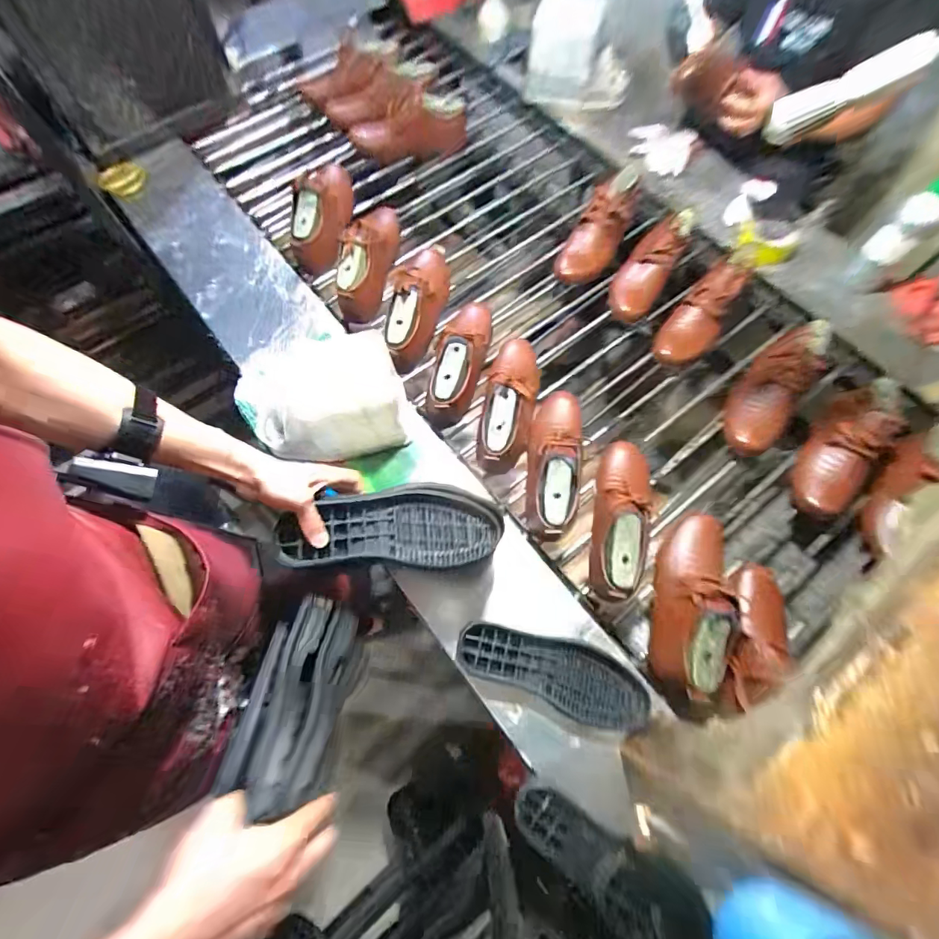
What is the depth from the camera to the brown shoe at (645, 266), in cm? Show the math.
Edges: (687, 209), (615, 319)
True span across the view ≈ 27.4 cm
Apparent span = √((687 - 615)² + (319 - 209)²) = 131 px
Focal length ≈ 460 px
Distance from the camera = focal length · true span / apparent span = 460 · 27.4 / 131 = 96.2 cm
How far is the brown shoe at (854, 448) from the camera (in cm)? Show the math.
Edges: (890, 379), (802, 513)
True span across the view ≈ 28.8 cm
Apparent span = √((890 - 802)² + (513 - 379)²) = 160 px
Distance from the camera = focal length · true span / apparent span = 460 · 28.8 / 160 = 82.8 cm
